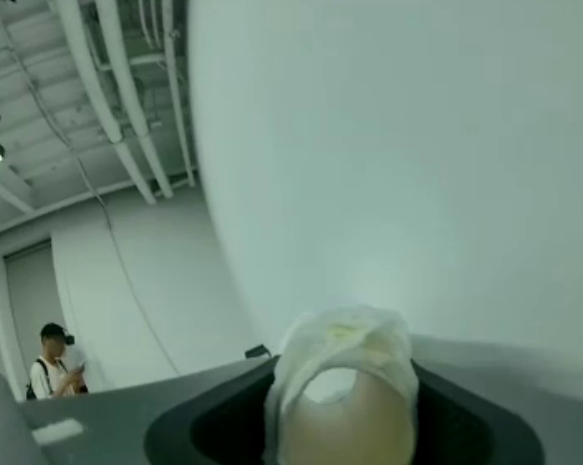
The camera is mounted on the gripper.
camera range to the surface at (164, 210) = 233.9 cm
camera range to the surface at (414, 290) = 11.1 cm
camera range to the surface at (138, 192) = 236.5 cm
camera range to the surface at (395, 148) = 10.0 cm
camera range to the surface at (512, 381) = 7.2 cm
camera range to the surface at (431, 323) = 10.5 cm
